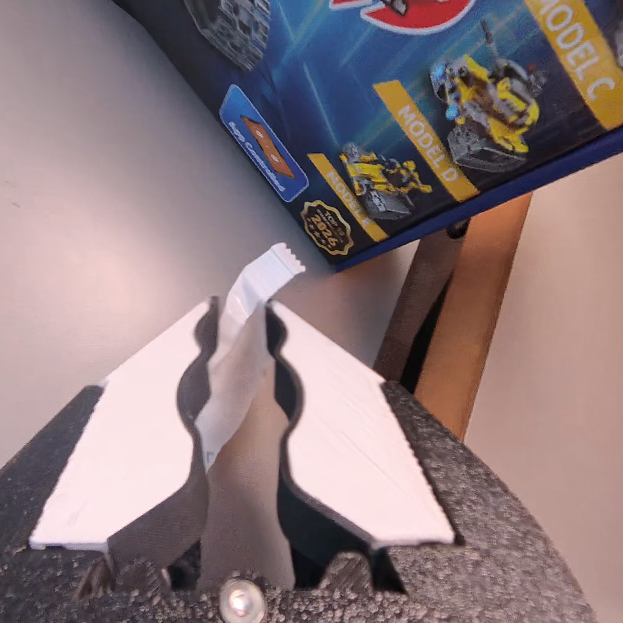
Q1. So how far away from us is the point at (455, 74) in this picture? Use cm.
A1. About 12 cm.

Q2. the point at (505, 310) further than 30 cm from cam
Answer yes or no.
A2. no

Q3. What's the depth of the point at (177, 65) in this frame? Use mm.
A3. Approximately 192 mm.

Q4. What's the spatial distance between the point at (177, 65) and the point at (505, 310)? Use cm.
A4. 19 cm

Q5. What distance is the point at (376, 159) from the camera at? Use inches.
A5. I'd say 6 in.

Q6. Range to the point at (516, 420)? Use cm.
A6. Close to 18 cm.

